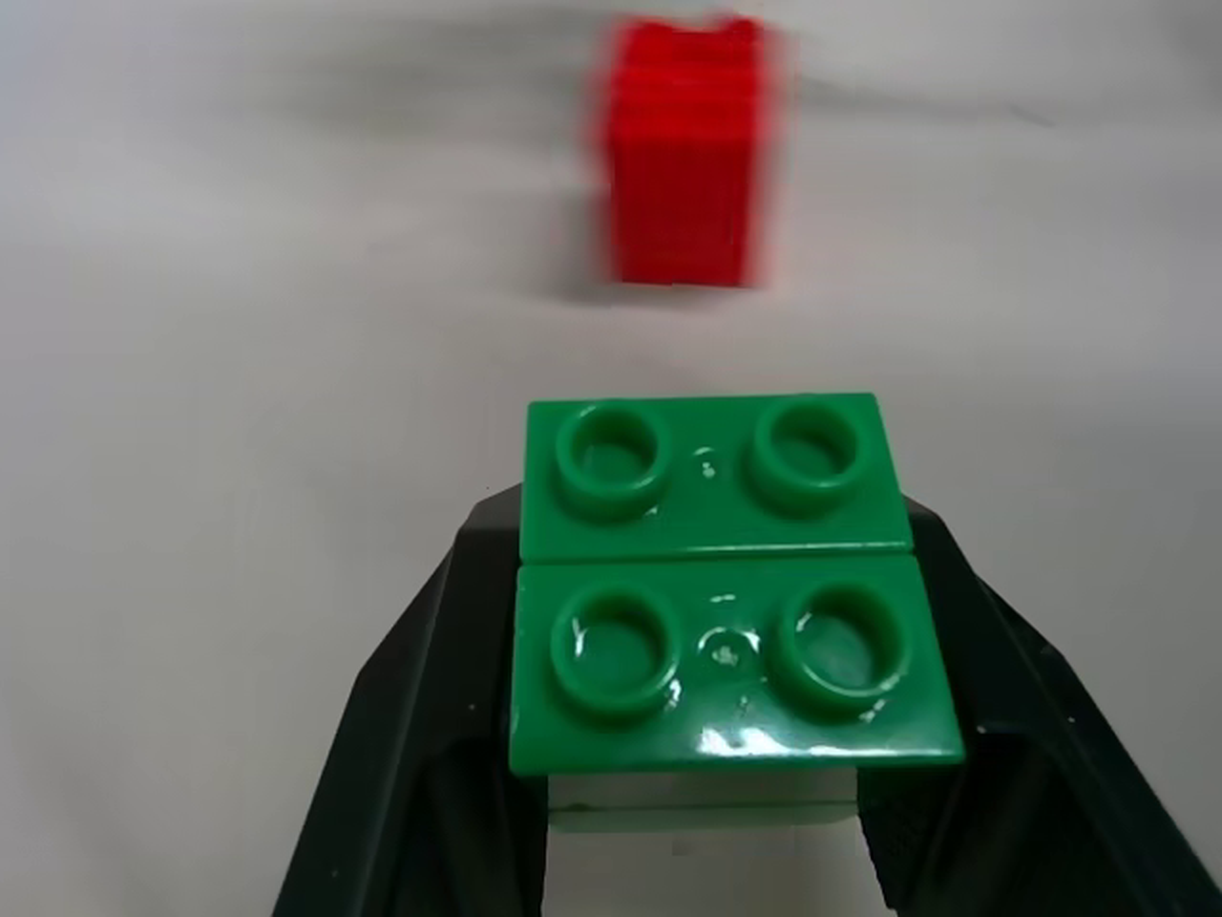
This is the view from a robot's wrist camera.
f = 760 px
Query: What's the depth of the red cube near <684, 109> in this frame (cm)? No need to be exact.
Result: About 13 cm.
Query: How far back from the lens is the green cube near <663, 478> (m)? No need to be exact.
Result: About 0.07 m.
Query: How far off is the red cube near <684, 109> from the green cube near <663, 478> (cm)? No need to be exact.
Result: About 8 cm.
